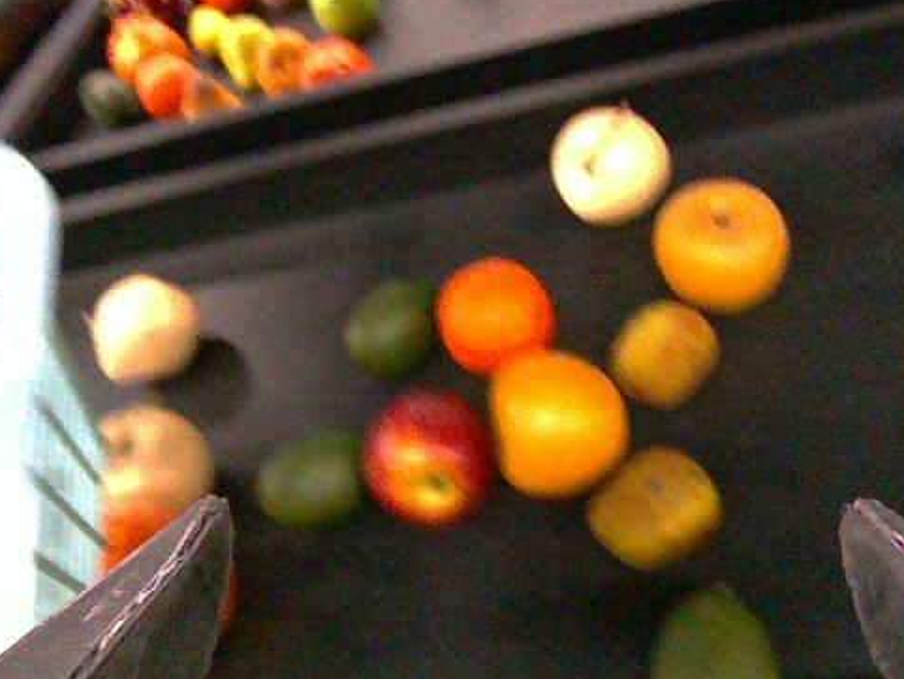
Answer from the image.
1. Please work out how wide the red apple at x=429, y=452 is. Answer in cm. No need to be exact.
8cm
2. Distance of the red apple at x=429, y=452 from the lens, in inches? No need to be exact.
17in
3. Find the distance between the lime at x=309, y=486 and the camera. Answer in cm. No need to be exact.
46cm
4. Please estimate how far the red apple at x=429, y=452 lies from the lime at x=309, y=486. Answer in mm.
86mm
